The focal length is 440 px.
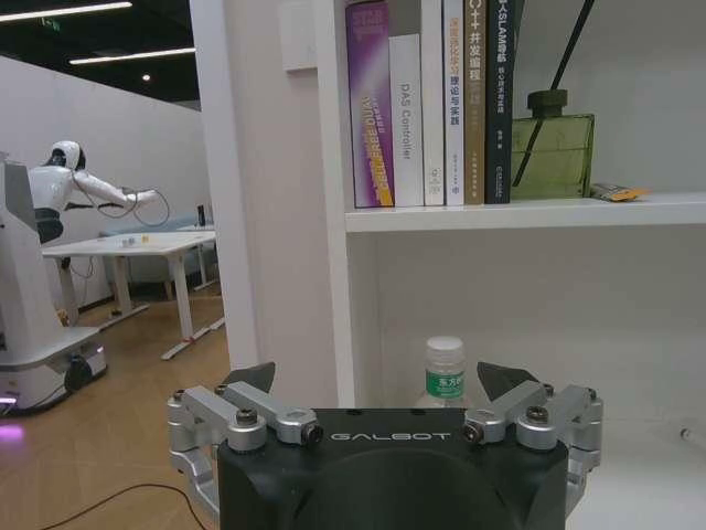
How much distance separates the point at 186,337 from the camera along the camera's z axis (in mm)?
3074

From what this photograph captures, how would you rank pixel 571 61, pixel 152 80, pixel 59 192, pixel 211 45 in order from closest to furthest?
pixel 571 61 < pixel 211 45 < pixel 59 192 < pixel 152 80

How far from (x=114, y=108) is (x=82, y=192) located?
223.8 centimetres

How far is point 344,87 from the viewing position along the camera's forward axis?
422mm

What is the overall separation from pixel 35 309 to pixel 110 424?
2.383 feet

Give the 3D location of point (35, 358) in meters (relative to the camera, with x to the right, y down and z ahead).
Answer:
(-1.636, 0.454, 2.212)

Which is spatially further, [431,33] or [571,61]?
[571,61]

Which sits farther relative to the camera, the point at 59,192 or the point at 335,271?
the point at 59,192

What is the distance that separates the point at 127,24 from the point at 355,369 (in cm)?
640.4

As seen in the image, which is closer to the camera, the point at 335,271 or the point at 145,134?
the point at 335,271

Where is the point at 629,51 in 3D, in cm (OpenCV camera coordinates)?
(35.3, -28.0, 55.2)

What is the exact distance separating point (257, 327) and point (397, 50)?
1.574ft

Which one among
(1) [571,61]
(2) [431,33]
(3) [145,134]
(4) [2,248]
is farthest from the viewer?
(3) [145,134]

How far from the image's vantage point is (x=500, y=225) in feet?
1.300

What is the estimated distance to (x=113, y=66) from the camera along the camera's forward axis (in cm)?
555.3

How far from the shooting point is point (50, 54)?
17.349 feet

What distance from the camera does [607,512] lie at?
0.481m

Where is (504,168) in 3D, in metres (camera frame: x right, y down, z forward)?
(0.151, -0.102, 0.433)

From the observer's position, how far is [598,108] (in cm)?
57.2

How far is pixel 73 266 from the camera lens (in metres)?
3.587

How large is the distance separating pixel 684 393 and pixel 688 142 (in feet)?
1.171

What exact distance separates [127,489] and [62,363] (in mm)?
1059

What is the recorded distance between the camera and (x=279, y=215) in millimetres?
684
